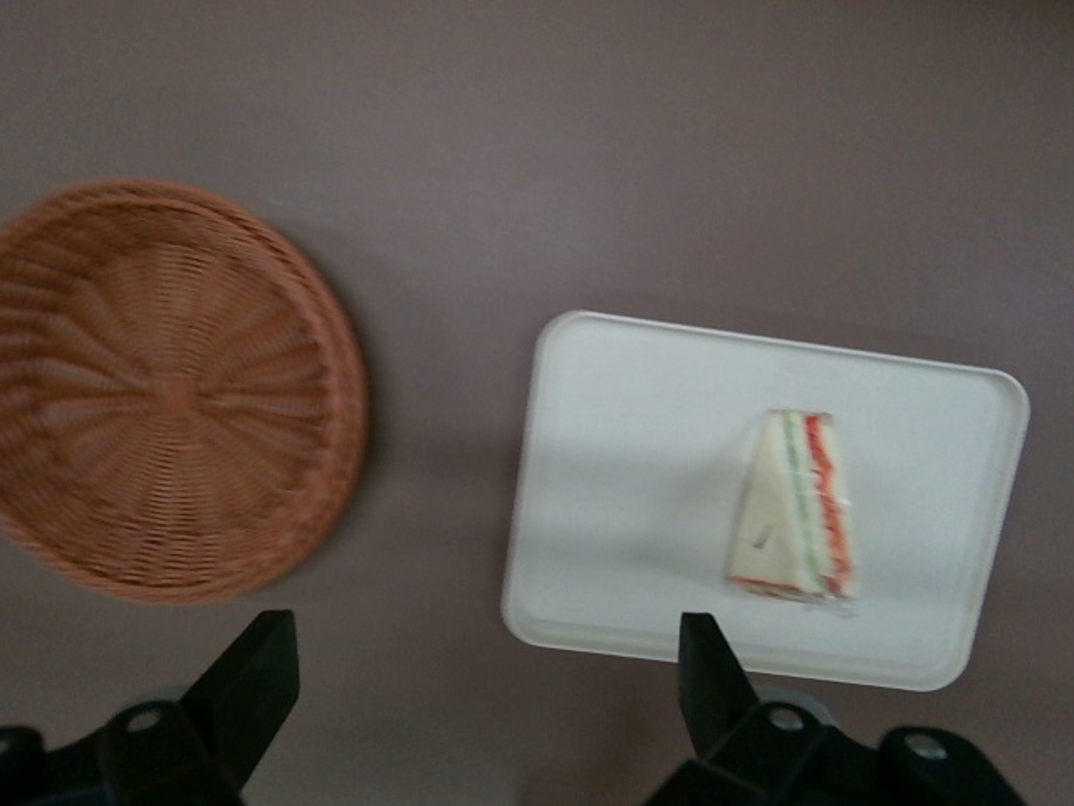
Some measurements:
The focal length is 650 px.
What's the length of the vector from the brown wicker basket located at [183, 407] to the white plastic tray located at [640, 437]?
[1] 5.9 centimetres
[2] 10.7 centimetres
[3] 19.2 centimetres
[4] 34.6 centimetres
[4] 34.6 centimetres
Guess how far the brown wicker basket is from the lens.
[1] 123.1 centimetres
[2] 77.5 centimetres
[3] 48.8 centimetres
[3] 48.8 centimetres
